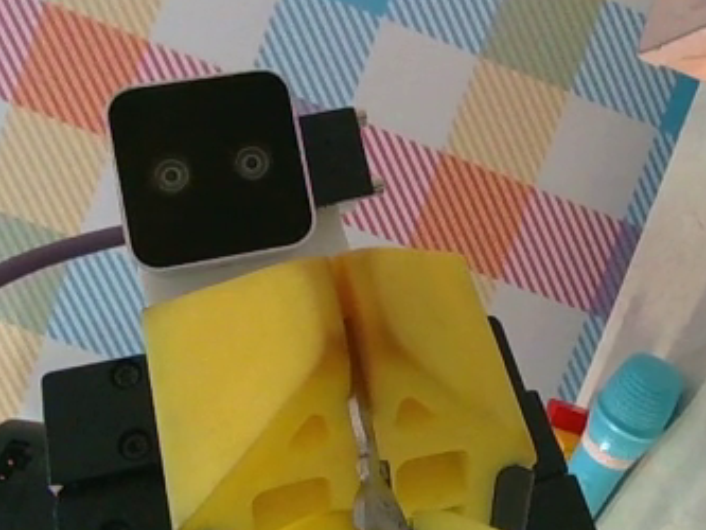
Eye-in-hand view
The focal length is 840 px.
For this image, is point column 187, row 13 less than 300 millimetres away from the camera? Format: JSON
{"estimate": false}

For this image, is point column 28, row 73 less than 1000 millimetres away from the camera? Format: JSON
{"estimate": true}

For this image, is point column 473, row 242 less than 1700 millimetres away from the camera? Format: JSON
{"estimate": true}

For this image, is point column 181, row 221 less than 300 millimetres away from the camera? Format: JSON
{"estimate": true}

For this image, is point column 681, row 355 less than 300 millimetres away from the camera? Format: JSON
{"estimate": false}

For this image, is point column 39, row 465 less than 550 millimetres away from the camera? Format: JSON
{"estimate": true}

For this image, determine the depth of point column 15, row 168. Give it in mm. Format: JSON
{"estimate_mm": 692}

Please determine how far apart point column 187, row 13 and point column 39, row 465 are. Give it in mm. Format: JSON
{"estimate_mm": 524}

